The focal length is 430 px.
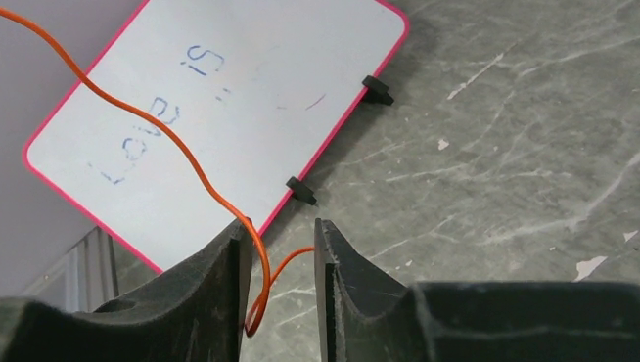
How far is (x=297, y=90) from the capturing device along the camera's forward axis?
19.90 inches

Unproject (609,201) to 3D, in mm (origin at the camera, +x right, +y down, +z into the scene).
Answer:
(225, 15, 340)

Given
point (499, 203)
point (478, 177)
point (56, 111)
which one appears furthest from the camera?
point (56, 111)

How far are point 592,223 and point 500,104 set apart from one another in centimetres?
15.8

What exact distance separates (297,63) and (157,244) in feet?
0.883

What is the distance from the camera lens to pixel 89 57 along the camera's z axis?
1.845 feet

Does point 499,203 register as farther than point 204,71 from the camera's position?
No

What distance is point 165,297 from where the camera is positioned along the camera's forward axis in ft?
0.259

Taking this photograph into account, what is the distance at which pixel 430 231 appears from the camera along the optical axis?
1.310 feet

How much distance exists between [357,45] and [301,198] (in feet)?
0.648

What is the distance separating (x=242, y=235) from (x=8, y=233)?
2.247 feet

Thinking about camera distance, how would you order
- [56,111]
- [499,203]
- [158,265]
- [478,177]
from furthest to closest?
[56,111] > [158,265] > [478,177] > [499,203]

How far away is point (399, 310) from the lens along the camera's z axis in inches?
1.63

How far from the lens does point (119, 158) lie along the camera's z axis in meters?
0.491

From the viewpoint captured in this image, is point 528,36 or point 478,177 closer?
point 478,177

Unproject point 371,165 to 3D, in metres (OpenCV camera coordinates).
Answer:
(0.057, -0.017, 0.481)

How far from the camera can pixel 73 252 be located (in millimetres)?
685

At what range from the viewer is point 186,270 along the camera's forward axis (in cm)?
9.6

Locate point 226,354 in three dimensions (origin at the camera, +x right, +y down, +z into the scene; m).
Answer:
(-0.024, 0.044, 0.106)

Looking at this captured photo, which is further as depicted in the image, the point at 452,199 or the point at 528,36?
the point at 528,36

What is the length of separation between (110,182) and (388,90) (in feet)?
1.171

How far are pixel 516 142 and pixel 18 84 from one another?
608 millimetres

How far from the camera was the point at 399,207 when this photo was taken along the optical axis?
0.431 meters
